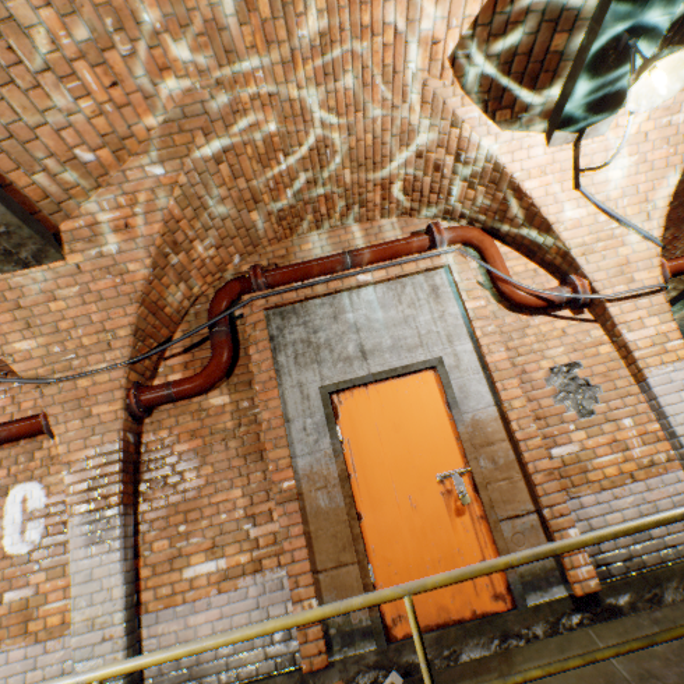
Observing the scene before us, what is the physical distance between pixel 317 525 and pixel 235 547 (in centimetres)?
76

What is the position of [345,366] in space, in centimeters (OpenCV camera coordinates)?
(4, 24, 446)

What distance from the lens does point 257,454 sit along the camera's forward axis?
14.0ft

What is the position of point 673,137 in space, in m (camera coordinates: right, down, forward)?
(3.16, -1.95, 4.16)

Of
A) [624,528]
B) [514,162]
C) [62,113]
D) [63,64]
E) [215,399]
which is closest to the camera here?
[624,528]

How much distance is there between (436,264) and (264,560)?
3.30 meters

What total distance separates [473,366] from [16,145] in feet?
13.4

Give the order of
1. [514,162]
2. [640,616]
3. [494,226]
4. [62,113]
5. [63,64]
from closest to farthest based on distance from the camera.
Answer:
[63,64] → [62,113] → [640,616] → [514,162] → [494,226]

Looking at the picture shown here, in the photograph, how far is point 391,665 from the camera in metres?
3.48

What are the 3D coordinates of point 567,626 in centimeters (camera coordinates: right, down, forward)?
(178, 223, 348)

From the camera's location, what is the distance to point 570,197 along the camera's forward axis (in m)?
4.26

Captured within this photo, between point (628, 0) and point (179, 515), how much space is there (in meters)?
5.29

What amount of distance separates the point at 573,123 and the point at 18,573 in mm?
6287

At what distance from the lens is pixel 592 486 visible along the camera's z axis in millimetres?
3939

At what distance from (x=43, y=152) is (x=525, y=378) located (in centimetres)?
445

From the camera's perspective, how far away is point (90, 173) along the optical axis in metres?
3.56

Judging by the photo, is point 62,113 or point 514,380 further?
point 514,380

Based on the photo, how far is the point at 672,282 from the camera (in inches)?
348

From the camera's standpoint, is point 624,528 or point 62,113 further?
point 62,113

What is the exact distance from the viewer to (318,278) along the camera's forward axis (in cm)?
477

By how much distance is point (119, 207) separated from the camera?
3.82 metres

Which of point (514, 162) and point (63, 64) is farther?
point (514, 162)

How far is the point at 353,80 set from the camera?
353 cm
